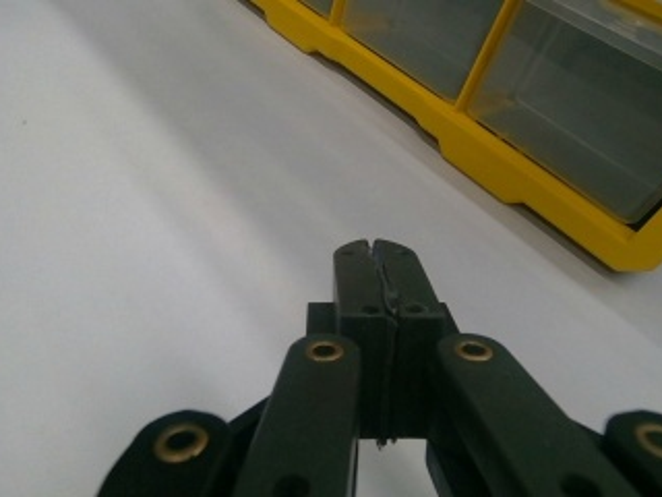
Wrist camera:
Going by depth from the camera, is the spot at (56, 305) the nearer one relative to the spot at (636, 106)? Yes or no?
Yes.
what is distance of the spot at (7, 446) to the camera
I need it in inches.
Measured from the camera, the spot at (7, 446) is 4.5 inches away.
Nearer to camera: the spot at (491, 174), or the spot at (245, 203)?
Between the spot at (245, 203) and the spot at (491, 174), the nearer to the camera turns out to be the spot at (245, 203).
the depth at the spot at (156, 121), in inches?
The image puts the spot at (156, 121) at a depth of 9.0 inches.
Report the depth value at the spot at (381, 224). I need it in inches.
The depth at the spot at (381, 224) is 8.5 inches.
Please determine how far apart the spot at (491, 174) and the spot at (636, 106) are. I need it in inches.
Between the spot at (491, 174) and the spot at (636, 106), the distance is 2.9 inches.
